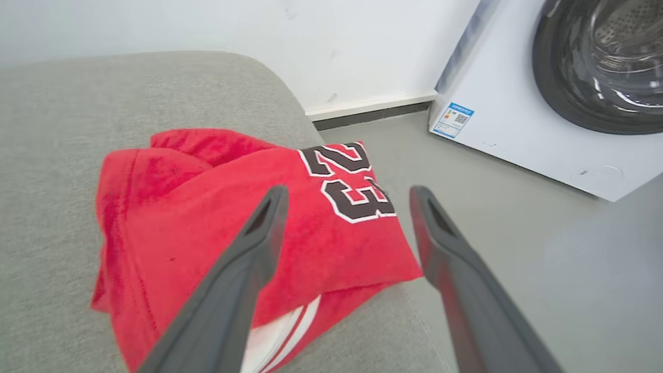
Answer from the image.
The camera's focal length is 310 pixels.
1. Need the closer of the washer near (600, 111) and the floor near (631, 279) to the camera.
The washer is the nearer one.
2. Measure the straight-line distance from the garment near (195, 217) to the washer near (600, 111).
Just about 87.3 centimeters.
3. Farther one, the point at (25, 156) or the garment near (195, 217)?
the point at (25, 156)
4. So how far is the point at (222, 312) from the floor near (631, 279)?
Estimated: 111.3 centimeters.
